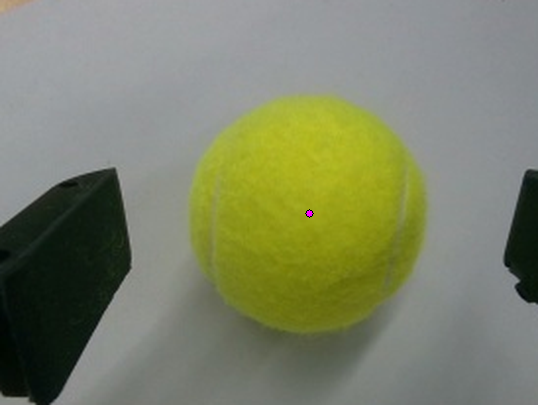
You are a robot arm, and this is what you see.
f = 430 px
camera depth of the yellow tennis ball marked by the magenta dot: 9 cm
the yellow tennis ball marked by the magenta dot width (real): 6 cm
